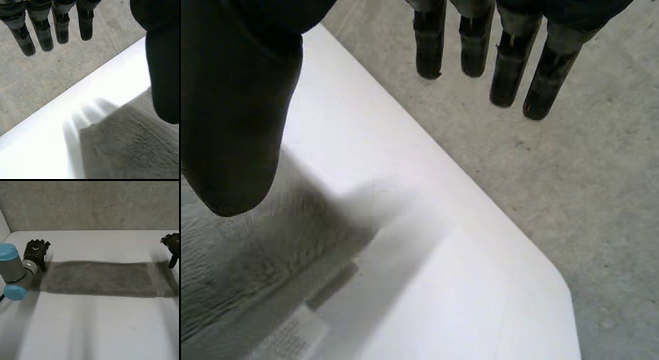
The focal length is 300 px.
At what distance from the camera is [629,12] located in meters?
0.415

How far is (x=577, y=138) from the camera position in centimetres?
47.4

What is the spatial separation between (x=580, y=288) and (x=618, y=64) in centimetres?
37.9

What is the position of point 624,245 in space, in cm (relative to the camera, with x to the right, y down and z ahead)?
(34.3, 11.3, 48.3)

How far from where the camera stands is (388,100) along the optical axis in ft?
1.793

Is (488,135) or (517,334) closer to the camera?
(517,334)

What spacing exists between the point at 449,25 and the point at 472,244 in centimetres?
37.3

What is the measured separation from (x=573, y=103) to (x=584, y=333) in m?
0.417

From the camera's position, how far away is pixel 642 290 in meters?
0.489

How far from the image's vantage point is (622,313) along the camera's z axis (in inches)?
20.01

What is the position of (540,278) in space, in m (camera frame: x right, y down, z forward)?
(0.188, 0.153, 0.447)

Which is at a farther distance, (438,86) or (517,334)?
(438,86)

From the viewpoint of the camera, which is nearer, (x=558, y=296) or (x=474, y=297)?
(x=474, y=297)

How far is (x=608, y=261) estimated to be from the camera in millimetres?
498

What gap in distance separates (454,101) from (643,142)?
0.992 ft

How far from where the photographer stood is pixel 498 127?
51.7 cm

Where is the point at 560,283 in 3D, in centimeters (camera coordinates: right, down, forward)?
(23.9, 17.8, 49.0)

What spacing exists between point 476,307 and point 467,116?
34.6 cm

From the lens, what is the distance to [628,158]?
454mm

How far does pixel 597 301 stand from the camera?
0.520m

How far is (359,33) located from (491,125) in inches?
12.46
